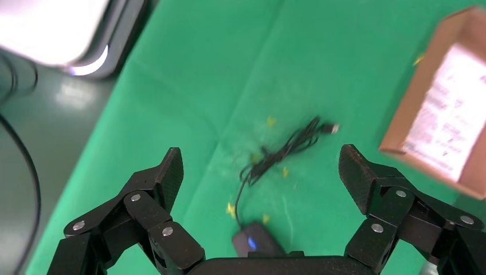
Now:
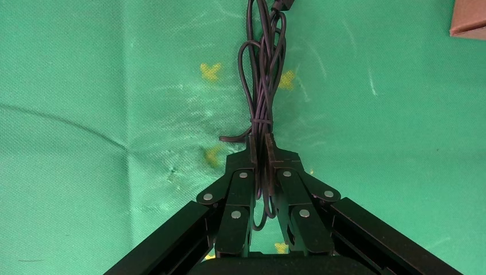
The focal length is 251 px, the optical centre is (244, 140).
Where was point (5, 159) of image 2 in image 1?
[169, 120]
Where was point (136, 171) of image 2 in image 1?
[219, 150]
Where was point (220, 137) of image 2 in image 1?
[261, 150]
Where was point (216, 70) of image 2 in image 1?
[274, 121]
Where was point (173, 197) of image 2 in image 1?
[229, 170]
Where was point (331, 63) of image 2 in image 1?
[323, 139]
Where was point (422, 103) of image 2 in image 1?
hidden
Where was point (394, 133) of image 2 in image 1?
[340, 184]
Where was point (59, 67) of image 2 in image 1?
[211, 93]
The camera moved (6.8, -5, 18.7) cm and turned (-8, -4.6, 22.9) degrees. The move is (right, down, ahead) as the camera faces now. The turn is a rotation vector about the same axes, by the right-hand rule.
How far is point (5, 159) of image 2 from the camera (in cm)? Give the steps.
In image 1: (169, 120)
Lens distortion: small
Corrected for the turn = (169, 120) rotated by (8, 4.6, -22.9) degrees = (180, 113)
Disparity in x = 180 - 5 = 175 px
Pixels from centre = 180 - 244 = -64 px
Depth = (focal length * move right - pixels from centre * move ahead) / disparity = (251 * 6.8 - (-64) * 18.7) / 175 = (1706.8 - (-1196.8)) / 175 = 2903.6 / 175 = 16.6 cm
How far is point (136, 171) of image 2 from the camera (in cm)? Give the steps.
In image 1: (219, 150)
Lens distortion: small
Corrected for the turn = (219, 150) rotated by (8, 4.6, -22.9) degrees = (238, 121)
Disparity in x = 238 - 136 = 102 px
Pixels from centre = 238 - 244 = -6 px
Depth = (focal length * move right - pixels from centre * move ahead) / disparity = (251 * 6.8 - (-6) * 18.7) / 102 = (1706.8 - (-112.2)) / 102 = 1819 / 102 = 17.8 cm
